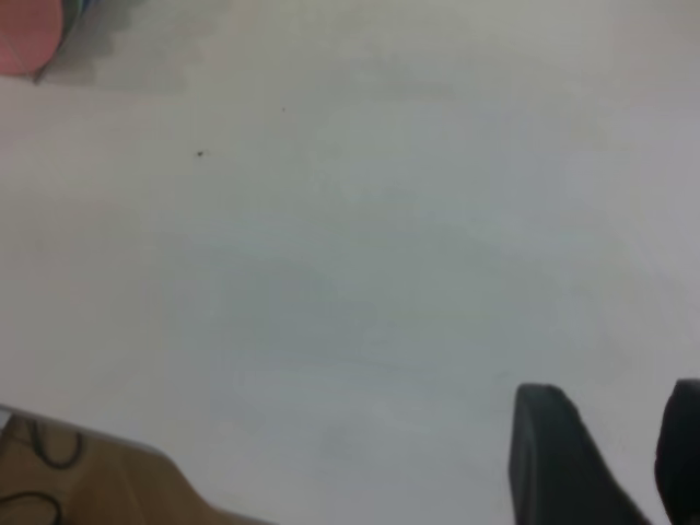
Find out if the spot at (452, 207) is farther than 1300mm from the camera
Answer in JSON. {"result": false}
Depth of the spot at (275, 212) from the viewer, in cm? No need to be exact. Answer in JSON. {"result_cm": 54}
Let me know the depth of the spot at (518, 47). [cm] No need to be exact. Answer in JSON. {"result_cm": 63}
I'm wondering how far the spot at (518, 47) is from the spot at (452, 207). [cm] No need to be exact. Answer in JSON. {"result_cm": 20}
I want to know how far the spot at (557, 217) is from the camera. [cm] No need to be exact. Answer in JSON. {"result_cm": 53}
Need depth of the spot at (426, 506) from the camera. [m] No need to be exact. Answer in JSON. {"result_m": 0.42}
